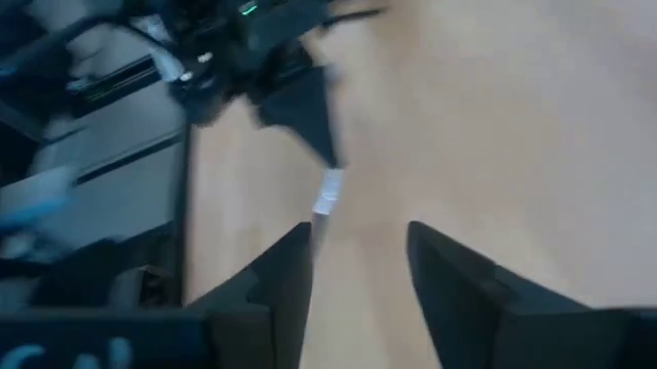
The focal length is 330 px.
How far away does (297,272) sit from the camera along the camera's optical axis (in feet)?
0.270

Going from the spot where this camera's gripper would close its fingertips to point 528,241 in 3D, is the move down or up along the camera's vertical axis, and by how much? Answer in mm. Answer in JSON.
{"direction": "down", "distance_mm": 27}

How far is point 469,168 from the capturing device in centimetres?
31.6

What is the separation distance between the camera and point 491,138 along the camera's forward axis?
0.324 meters

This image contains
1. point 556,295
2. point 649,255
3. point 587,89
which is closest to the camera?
point 556,295

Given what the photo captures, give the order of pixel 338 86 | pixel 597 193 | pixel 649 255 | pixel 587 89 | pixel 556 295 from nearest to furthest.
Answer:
pixel 556 295
pixel 649 255
pixel 597 193
pixel 587 89
pixel 338 86

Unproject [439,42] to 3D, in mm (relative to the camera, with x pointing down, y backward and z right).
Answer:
(-181, -417, 140)

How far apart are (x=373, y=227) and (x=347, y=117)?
14.9cm

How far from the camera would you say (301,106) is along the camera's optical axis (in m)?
0.263

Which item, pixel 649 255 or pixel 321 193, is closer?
pixel 649 255

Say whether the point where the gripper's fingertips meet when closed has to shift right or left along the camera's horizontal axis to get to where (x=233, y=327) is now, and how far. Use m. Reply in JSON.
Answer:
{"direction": "left", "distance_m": 0.023}

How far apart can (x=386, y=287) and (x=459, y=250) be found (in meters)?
0.215

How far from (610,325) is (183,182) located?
448mm

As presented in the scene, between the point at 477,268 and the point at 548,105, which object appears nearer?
the point at 477,268

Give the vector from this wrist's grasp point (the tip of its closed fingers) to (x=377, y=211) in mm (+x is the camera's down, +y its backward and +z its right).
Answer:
(7, -213, 36)

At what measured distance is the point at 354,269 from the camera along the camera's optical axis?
0.983 ft

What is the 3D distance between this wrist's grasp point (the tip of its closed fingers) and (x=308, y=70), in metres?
0.185

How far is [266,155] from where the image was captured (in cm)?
40.8

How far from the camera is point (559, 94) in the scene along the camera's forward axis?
12.85 inches

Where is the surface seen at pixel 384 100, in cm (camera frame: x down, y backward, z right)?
(-10.1, -39.3, 6.6)

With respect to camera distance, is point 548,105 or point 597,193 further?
point 548,105

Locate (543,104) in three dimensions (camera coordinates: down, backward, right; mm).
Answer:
(-81, -327, 213)

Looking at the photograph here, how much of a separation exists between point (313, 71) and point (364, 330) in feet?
0.698

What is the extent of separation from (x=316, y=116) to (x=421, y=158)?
0.128 meters

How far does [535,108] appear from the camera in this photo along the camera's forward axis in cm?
32.7

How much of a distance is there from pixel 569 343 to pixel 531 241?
26.0 cm

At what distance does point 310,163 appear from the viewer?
0.379m
